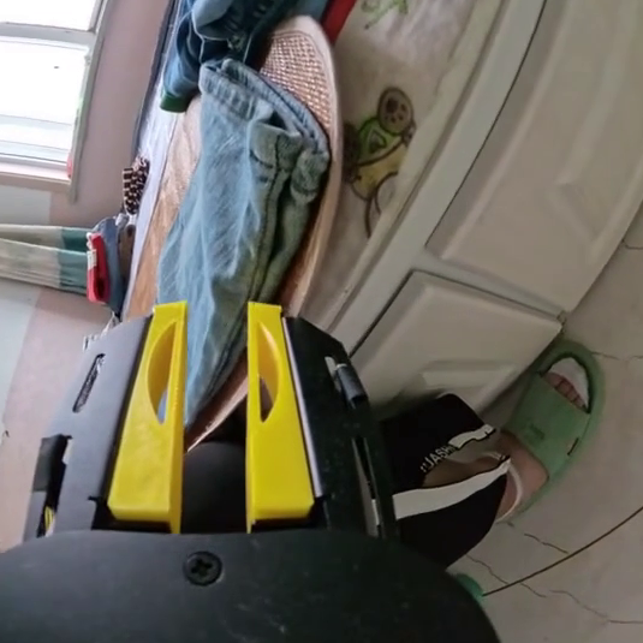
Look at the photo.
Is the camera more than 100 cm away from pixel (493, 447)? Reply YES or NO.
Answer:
NO
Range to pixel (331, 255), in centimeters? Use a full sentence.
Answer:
The camera is separated from pixel (331, 255) by 24.3 cm.
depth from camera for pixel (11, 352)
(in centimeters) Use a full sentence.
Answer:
From the lens, pixel (11, 352) is about 203.2 cm away.
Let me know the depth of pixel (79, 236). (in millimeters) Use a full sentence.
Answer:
The distance between the lens and pixel (79, 236) is 2463 mm.
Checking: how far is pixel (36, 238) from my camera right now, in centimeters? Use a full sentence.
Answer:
Pixel (36, 238) sits 228.6 cm from the camera.
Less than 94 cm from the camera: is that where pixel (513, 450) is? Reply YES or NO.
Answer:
YES
